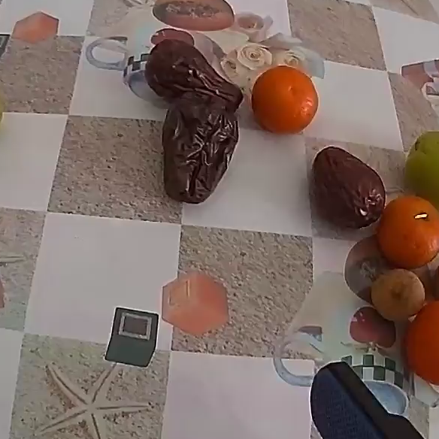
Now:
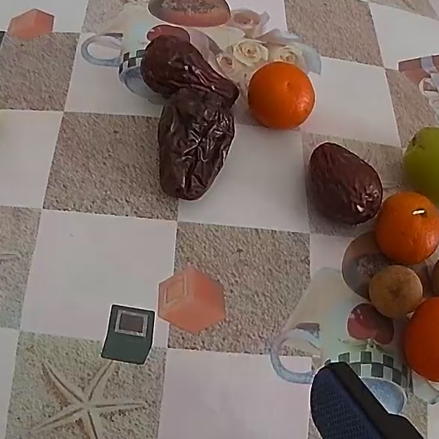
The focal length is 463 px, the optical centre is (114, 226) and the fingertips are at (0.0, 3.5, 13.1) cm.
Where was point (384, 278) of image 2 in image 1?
[387, 281]
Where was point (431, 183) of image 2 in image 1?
[434, 187]
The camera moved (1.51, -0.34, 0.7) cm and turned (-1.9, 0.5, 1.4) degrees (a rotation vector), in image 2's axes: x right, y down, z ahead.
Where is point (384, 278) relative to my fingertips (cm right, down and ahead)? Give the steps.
Match in image 1: (387, 281)
Lens distortion: too large to triangulate
Depth by eye ~ 17.9 cm
Right of the camera ~ 12.0 cm
Down from the camera ~ 2.3 cm
From the fingertips = (right, down, depth) - fingertips = (12.0, 2.3, 17.9) - (0.0, 3.5, 13.1) = (12.0, -1.2, 4.8) cm
Would closing now pinch that exact spot? no
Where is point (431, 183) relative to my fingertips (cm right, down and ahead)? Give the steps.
Match in image 1: (434, 187)
Lens distortion: too large to triangulate
Depth by eye ~ 19.0 cm
Right of the camera ~ 15.8 cm
Down from the camera ~ -2.2 cm
From the fingertips = (right, down, depth) - fingertips = (15.8, -2.2, 19.0) - (0.0, 3.5, 13.1) = (15.8, -5.7, 5.9) cm
Would closing now pinch that exact spot? no
